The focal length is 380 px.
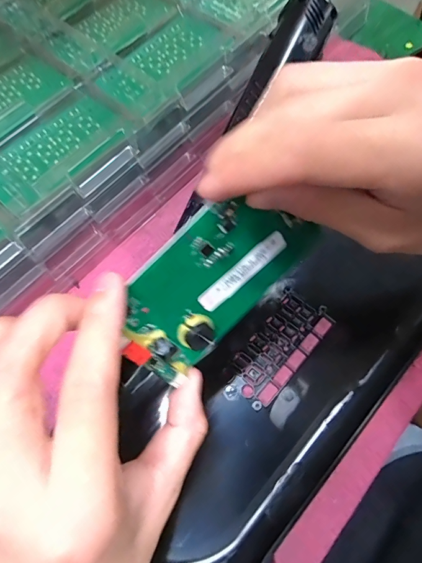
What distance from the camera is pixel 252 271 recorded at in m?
0.183

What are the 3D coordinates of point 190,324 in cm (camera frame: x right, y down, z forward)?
(-0.9, 2.0, 18.0)

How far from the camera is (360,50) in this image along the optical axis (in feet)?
1.262

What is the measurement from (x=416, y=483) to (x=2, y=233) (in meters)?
0.444

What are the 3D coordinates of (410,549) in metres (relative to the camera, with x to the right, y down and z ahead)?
(0.183, 0.246, 0.353)

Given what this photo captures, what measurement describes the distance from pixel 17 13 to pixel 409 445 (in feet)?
1.909

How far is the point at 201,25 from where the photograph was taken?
12.77 inches

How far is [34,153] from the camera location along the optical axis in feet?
0.920

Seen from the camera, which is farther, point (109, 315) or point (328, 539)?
point (328, 539)

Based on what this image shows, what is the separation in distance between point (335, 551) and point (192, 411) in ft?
0.959

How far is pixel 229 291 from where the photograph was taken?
0.182 meters

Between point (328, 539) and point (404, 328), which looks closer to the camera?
point (328, 539)

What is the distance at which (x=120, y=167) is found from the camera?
0.899ft

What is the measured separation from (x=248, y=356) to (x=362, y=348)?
8.4cm

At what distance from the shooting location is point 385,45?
0.398m

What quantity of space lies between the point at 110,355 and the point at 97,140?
20.5 cm

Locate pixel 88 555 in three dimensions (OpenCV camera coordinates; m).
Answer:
(-0.037, 0.083, 0.117)

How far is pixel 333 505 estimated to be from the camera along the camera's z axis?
0.784 ft

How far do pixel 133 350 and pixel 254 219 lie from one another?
0.256 ft

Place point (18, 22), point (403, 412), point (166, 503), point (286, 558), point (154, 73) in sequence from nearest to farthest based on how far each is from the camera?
1. point (166, 503)
2. point (286, 558)
3. point (403, 412)
4. point (154, 73)
5. point (18, 22)

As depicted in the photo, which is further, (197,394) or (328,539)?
(328,539)

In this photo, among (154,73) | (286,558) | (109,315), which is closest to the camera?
(109,315)

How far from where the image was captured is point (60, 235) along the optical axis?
0.875 ft
